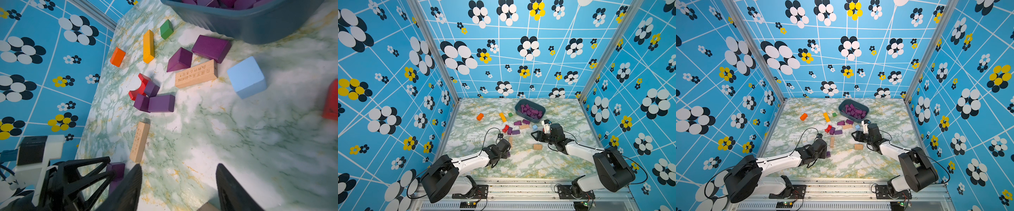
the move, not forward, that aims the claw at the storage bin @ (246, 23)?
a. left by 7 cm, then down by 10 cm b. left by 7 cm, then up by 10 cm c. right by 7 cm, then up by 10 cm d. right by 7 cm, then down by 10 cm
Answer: c
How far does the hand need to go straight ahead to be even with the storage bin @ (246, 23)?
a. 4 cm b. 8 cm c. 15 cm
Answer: b
